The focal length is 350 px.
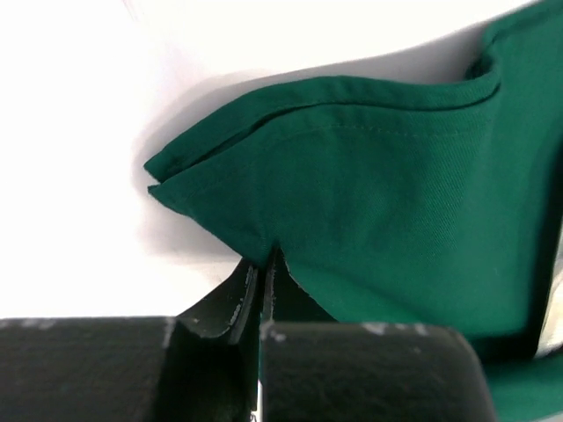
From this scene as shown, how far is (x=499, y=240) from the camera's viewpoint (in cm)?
17.9

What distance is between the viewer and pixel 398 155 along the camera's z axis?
138 mm

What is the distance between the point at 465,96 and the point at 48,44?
13.4cm

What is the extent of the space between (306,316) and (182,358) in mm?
45

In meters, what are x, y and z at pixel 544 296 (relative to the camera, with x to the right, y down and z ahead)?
(0.165, 0.051, 0.214)

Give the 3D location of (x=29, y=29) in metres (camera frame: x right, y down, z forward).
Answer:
(-0.063, -0.047, 0.086)

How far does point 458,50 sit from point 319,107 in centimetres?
5.4

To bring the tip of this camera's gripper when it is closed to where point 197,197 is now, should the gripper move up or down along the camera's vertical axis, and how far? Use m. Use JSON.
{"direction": "up", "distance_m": 0.024}

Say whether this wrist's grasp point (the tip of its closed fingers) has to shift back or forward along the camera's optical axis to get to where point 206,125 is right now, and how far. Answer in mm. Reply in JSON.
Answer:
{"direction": "back", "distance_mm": 35}

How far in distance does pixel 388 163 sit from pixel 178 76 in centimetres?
8.6

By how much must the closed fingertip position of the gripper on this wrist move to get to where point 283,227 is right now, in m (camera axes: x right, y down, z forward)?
(0.007, -0.012, 0.001)

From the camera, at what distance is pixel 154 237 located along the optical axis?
140 millimetres

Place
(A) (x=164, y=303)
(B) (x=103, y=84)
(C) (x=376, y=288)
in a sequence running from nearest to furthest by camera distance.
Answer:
(B) (x=103, y=84) → (A) (x=164, y=303) → (C) (x=376, y=288)

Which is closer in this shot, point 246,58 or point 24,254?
point 246,58

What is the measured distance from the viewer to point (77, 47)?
9.1cm

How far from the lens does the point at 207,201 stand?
13.3 cm

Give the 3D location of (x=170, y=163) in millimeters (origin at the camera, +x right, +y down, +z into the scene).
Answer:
(-38, -18, 120)

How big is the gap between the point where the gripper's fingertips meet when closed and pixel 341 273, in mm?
44

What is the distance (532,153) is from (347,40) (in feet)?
0.34

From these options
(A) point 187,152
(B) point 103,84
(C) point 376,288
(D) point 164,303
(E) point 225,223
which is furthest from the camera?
(C) point 376,288

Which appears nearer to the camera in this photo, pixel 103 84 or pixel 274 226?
pixel 103 84

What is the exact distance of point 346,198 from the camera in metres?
0.15

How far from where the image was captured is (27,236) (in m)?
0.12

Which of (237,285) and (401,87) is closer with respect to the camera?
(237,285)

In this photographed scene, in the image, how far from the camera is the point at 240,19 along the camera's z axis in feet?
0.32

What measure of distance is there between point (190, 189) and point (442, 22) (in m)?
0.10

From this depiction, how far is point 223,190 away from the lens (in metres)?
0.13
